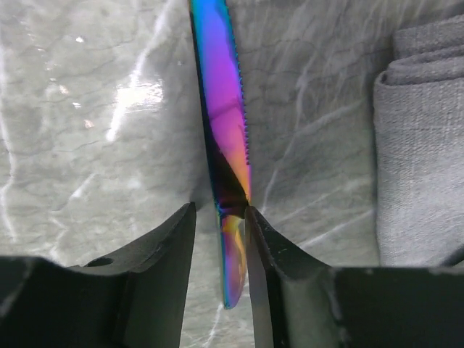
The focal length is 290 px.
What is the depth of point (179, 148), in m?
0.13
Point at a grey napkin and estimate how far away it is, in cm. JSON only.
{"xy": [419, 90], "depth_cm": 9.0}
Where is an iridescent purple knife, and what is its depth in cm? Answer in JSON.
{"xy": [220, 80], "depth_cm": 10.4}
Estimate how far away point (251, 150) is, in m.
0.13
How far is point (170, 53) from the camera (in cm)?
10.3
